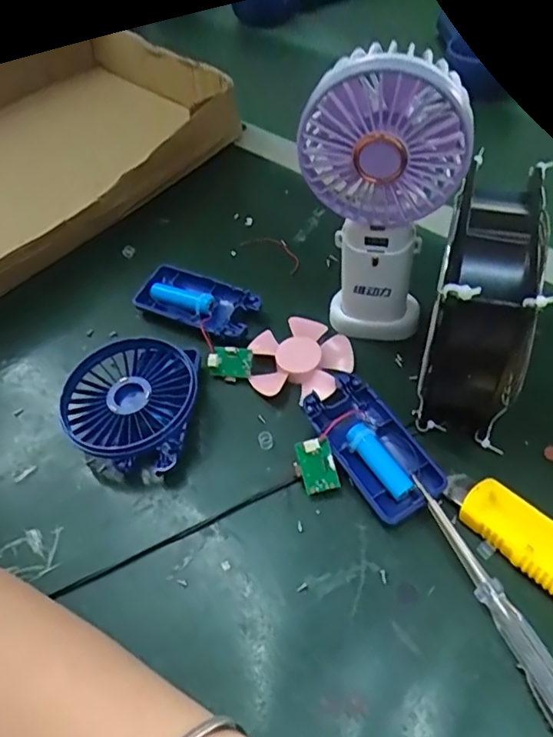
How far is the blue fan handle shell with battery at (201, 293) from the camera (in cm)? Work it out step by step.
Endpoints: (136, 293), (247, 331)
Actual size ≈ 9.0 cm
Apparent size = sqrt((247 - 136)^2 + (331 - 293)^2) = 117 px
Focal length ≈ 570 px
Depth = focal length * actual size / apparent size = 570 * 9.0 / 117 = 43.8 cm
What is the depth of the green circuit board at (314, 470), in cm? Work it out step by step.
Endpoints: (308, 439), (323, 492)
Actual size ≈ 3.3 cm
Apparent size = sqrt((323 - 308)^2 + (492 - 439)^2) = 55 px
Depth = focal length * actual size / apparent size = 570 * 3.3 / 55 = 34.2 cm
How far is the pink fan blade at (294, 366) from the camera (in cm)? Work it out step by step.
Endpoints: (248, 347), (352, 347)
Actual size ≈ 7.2 cm
Apparent size = 352 - 248 = 104 px
Depth = focal length * actual size / apparent size = 570 * 7.2 / 104 = 39.5 cm
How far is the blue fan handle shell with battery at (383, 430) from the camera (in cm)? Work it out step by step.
Endpoints: (312, 392), (408, 518)
Actual size ≈ 9.5 cm
Apparent size = sqrt((408 - 312)^2 + (518 - 392)^2) = 158 px
Depth = focal length * actual size / apparent size = 570 * 9.5 / 158 = 34.3 cm
